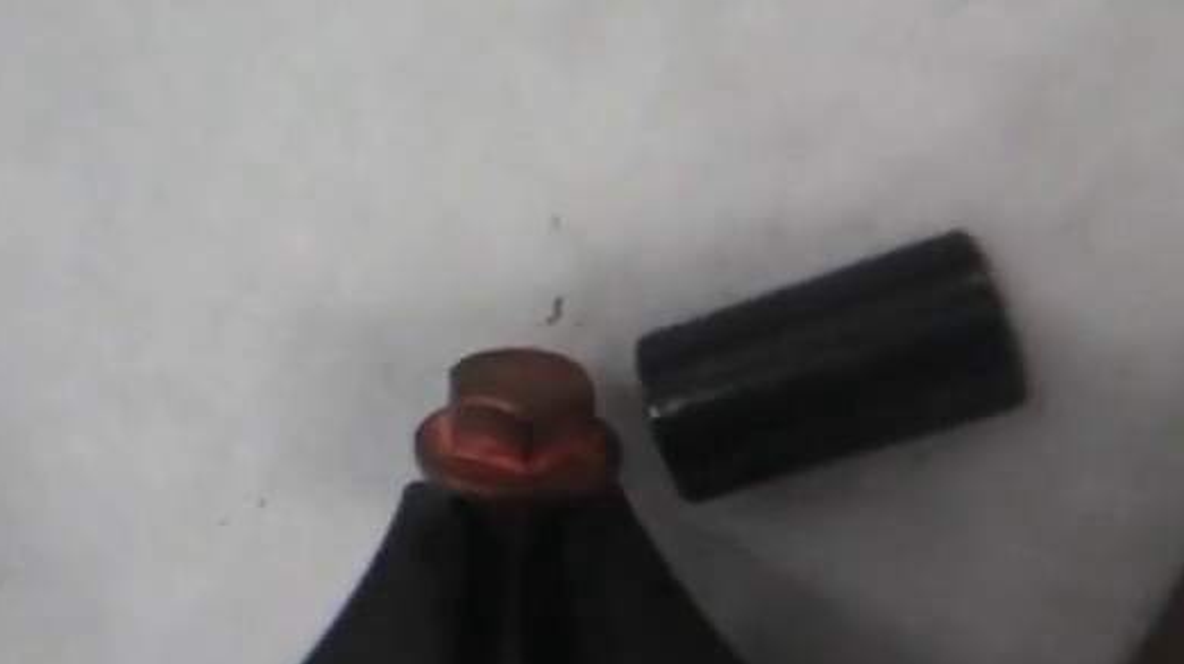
What size is the black sleeve along its longest edge? Answer in millimeters. Format: JSON
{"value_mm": 34}

Tell me the width of the black sleeve in the real world. Answer in millimeters. Format: JSON
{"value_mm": 17}

What's the z-distance of the black sleeve from the camera? Answer in millimeters. Format: JSON
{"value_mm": 103}

How far back from the lens is the copper bolt? Answer in millimeters. Format: JSON
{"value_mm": 99}

